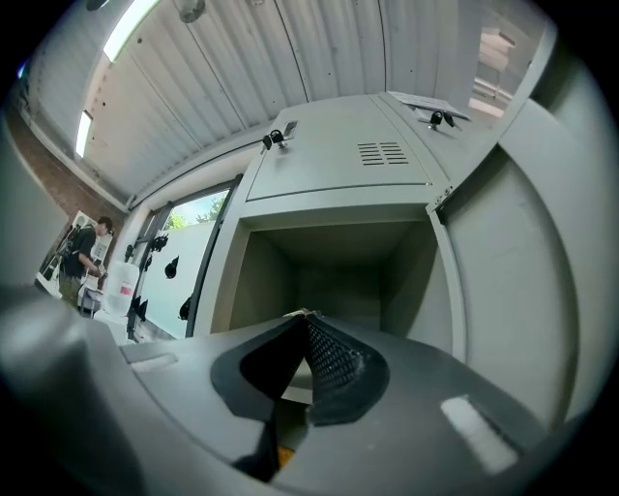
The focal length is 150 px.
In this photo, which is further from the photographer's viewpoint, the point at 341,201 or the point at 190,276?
the point at 190,276

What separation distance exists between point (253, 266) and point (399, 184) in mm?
267

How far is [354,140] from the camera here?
20.6cm

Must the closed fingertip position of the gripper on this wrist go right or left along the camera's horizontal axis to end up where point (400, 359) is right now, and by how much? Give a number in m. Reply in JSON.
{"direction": "right", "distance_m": 0.042}

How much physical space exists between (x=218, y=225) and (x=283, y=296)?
3.796 ft

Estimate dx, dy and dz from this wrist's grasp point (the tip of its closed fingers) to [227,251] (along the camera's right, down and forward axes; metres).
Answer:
(-0.096, -0.046, 0.066)

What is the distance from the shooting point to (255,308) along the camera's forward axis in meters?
0.260

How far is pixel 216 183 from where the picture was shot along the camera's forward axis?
1.640m

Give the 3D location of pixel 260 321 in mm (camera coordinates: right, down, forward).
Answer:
(-98, 154, 271)

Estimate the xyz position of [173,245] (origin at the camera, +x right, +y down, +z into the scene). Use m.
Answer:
(-1.695, 0.001, 1.453)

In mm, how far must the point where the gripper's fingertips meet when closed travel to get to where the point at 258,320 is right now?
208

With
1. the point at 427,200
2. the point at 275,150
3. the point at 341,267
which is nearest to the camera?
the point at 427,200

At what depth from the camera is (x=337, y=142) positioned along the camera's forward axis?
214 millimetres

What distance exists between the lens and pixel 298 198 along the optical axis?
0.180 m

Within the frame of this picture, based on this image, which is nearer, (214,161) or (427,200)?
(427,200)

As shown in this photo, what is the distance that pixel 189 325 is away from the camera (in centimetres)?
85.0

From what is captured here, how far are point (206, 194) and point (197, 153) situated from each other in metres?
0.563

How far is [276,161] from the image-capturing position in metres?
0.231

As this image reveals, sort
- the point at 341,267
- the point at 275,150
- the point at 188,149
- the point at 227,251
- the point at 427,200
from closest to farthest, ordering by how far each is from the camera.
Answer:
the point at 427,200 < the point at 227,251 < the point at 275,150 < the point at 341,267 < the point at 188,149

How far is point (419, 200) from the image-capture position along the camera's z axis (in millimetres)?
139

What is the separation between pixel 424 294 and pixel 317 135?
1.071 feet

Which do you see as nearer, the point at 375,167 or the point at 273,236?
the point at 375,167

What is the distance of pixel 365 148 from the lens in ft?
0.633

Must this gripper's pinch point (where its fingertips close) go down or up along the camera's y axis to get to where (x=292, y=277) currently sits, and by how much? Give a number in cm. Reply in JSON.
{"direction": "down", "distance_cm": 5.2}

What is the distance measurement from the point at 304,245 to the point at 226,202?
1.331 meters

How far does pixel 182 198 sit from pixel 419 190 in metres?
2.855

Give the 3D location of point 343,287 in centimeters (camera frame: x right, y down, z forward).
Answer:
(12.6, 14.8, 50.2)
